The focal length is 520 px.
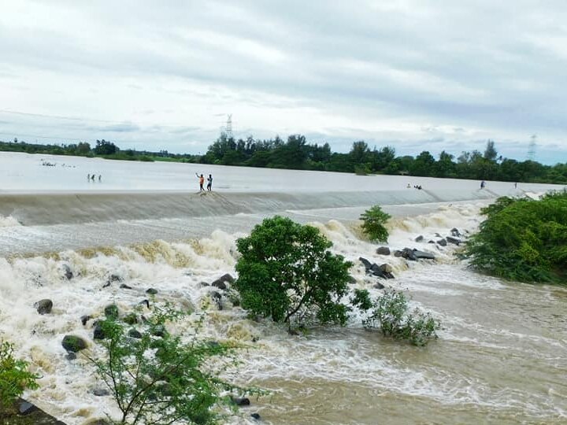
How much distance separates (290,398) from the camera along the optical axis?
25.3 ft

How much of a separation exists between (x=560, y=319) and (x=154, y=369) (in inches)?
458

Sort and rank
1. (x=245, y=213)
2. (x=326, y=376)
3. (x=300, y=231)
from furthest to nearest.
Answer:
(x=245, y=213), (x=300, y=231), (x=326, y=376)

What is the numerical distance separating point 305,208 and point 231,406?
1048 inches

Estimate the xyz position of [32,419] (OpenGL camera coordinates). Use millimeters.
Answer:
(-2513, -2079, -5160)

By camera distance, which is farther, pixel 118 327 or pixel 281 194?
pixel 281 194

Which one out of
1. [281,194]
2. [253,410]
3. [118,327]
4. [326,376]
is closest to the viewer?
[118,327]

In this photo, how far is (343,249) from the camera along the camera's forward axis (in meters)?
19.5

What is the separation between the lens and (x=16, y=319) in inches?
351

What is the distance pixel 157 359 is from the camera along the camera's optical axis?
588cm

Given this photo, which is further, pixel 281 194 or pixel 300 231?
pixel 281 194

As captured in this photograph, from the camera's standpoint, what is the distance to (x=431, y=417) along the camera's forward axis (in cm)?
738

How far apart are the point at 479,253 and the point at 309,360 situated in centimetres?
1189

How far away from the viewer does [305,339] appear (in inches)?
402

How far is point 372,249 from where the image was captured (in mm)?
20422

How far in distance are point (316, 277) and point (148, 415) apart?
16.3 feet

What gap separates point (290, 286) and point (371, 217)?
39.5 feet

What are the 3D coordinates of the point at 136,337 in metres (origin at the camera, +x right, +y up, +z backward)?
(-2.43, -2.07, -8.53)

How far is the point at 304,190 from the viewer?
44344 mm

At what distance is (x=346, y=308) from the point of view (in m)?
10.8

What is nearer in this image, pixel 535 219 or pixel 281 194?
pixel 535 219

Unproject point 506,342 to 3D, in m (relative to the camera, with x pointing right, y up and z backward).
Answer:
(4.73, -2.76, -10.91)

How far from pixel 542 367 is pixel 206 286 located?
287 inches
